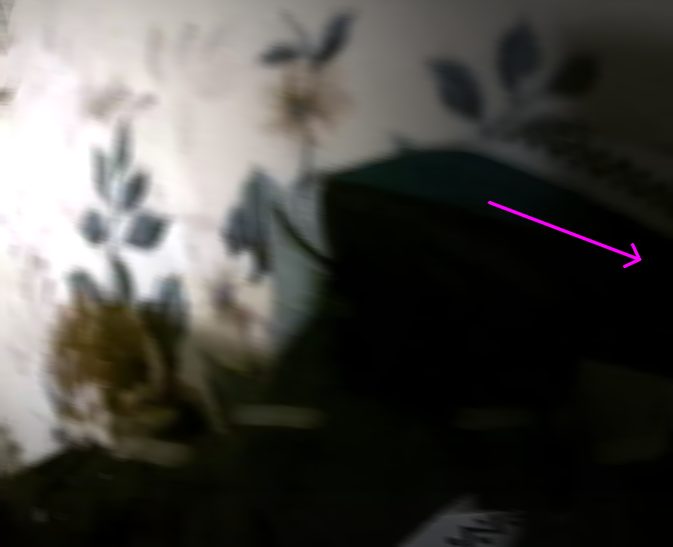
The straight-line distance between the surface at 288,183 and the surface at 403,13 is 7 cm.
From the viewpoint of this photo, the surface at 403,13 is 12 cm away.
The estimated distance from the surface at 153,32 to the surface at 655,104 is 20 cm.
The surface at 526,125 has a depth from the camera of 12 cm.
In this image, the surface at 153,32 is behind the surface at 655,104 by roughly 6 cm.
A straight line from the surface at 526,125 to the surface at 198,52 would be 13 cm long.
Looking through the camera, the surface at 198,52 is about 15 cm away.
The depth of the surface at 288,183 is 15 cm.
